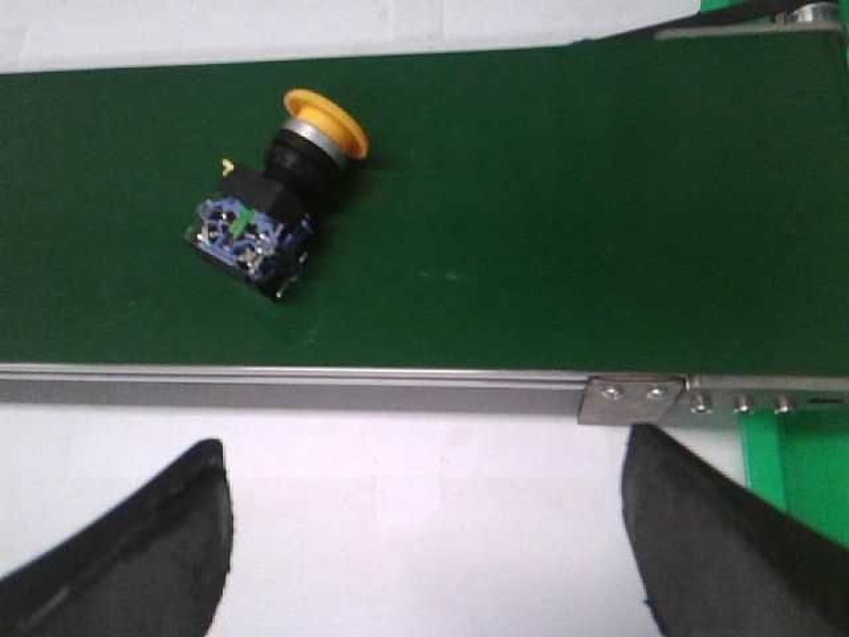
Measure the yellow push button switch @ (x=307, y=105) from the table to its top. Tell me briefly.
In this pose, the height of the yellow push button switch @ (x=307, y=105) is 3.6 cm.

